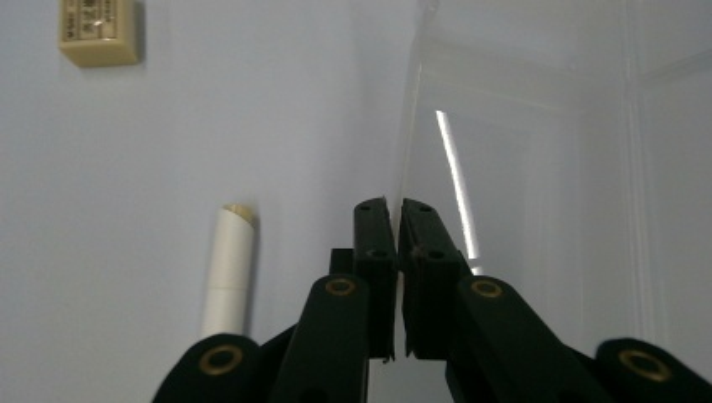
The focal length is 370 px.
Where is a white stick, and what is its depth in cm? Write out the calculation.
Location: (229, 276)
Edge pixels: (210, 269), (248, 274)
Span in the image = √((248 - 210)² + (274 - 269)²) = 38 px
Actual span ≈ 1.3 cm
Distance = focal length × actual span / span in the image = 370 × 1.3 / 38 = 12.7 cm
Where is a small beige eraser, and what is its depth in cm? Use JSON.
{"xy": [98, 20], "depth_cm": 13.7}
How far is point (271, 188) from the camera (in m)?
0.14
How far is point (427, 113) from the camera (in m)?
0.15
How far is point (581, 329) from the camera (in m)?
0.12
